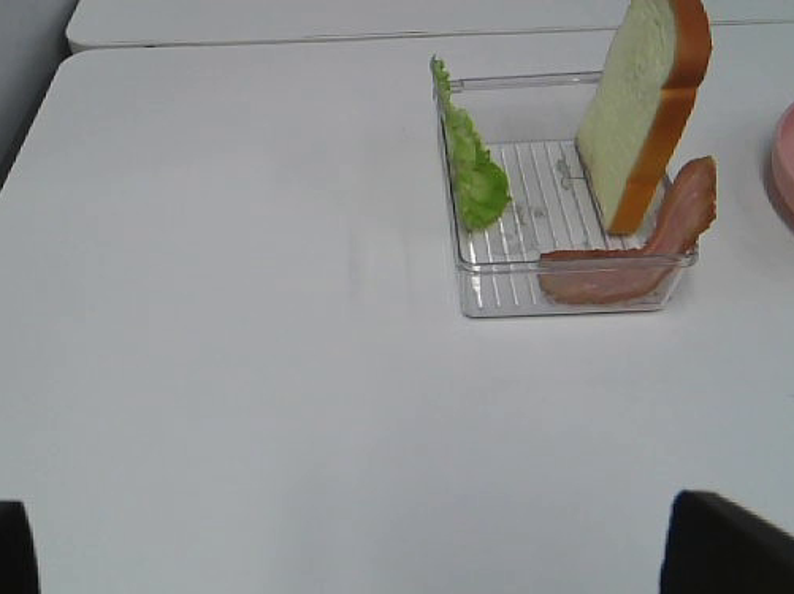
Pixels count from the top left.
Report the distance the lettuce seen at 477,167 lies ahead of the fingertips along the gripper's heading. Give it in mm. 419 mm.
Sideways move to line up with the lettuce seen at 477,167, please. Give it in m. Probably 0.091 m right.
